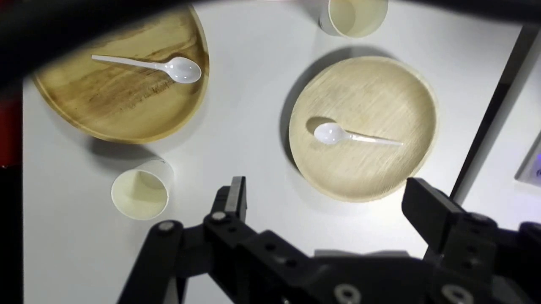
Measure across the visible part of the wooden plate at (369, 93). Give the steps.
Actual size ≈ 23.9 cm
Edge pixels: (304, 177), (421, 77)
Size in pixels = √((421 - 304)² + (177 - 77)²) = 154 px
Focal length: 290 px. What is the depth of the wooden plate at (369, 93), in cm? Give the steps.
Distance = focal length × actual size / size in pixels = 290 × 23.9 / 154 = 45.0 cm
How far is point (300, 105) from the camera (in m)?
0.462
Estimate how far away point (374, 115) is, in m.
0.486
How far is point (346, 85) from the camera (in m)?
0.465
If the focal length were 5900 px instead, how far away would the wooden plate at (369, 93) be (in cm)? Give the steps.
Distance = focal length × actual size / size in pixels = 5900 × 23.9 / 154 = 915.6 cm
